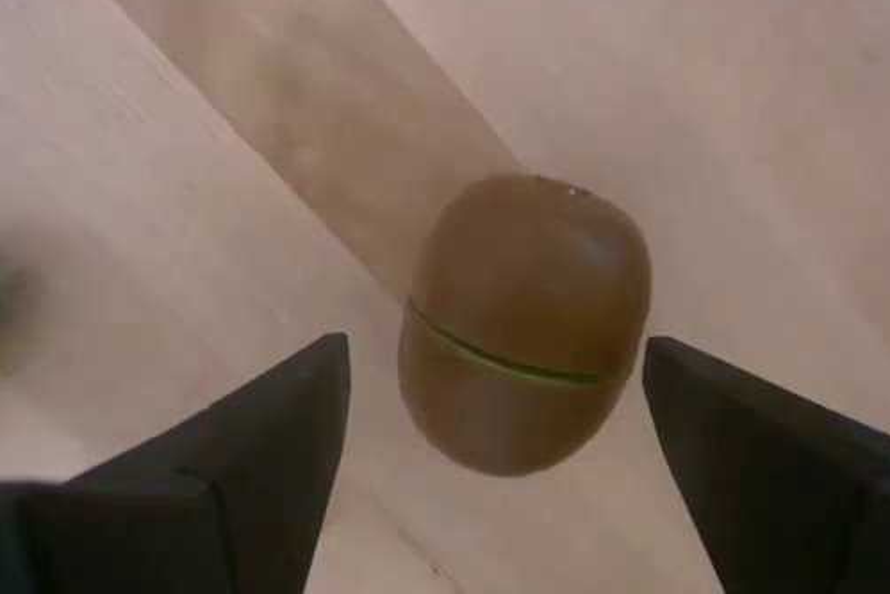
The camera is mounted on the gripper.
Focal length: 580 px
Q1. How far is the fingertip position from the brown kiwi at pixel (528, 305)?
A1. about 1.3 centimetres

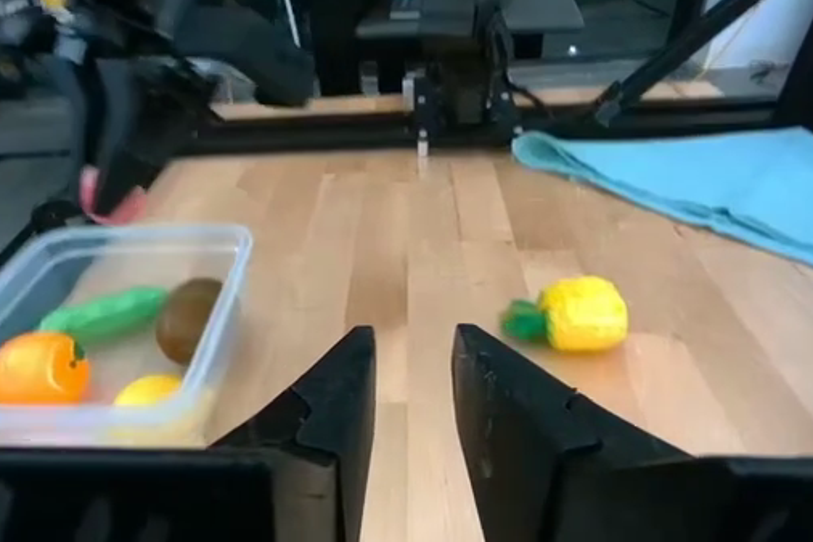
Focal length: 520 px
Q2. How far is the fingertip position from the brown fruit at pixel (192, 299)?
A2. about 26.6 centimetres

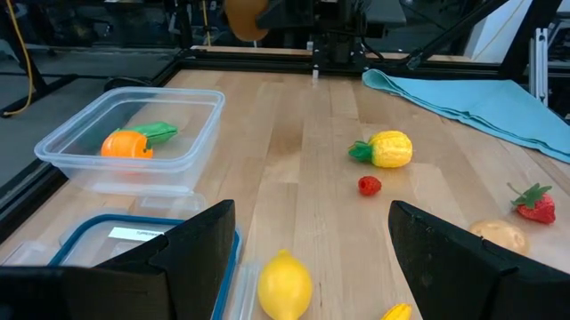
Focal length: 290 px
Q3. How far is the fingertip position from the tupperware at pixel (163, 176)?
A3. about 24.4 centimetres

